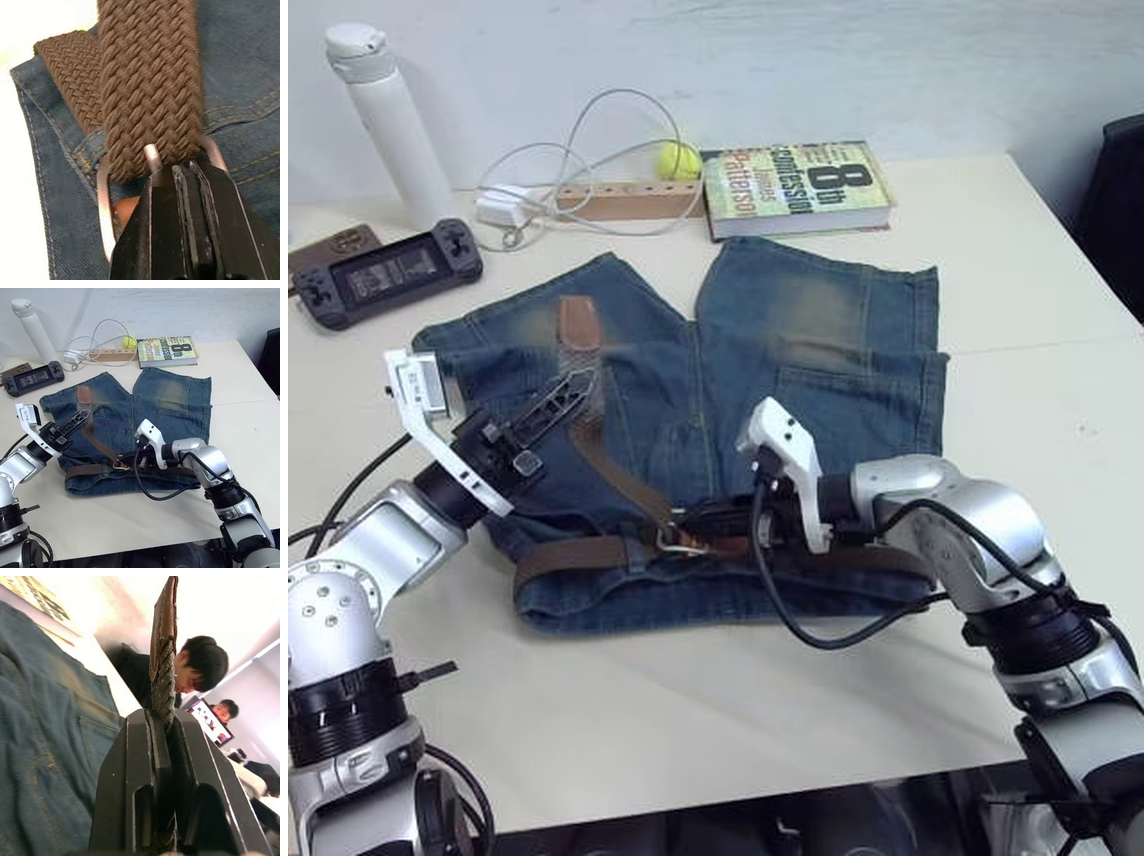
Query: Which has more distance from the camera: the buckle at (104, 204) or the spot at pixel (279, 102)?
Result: The spot at pixel (279, 102).
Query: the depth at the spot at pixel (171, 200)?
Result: 7.0 cm.
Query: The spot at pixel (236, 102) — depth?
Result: 14.7 cm.
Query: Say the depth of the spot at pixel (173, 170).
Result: 8.0 cm.
